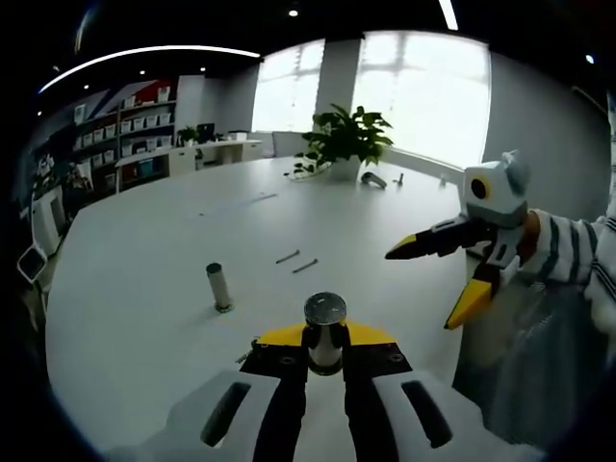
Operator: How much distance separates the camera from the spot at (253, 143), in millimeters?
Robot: 3046 mm, roughly.
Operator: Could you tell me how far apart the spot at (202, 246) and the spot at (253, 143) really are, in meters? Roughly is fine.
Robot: Looks like 3.26 m.
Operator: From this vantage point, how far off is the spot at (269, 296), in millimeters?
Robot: The spot at (269, 296) sits about 265 mm away.
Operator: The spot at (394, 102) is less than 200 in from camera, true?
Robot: yes
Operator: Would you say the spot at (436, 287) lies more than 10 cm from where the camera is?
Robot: yes
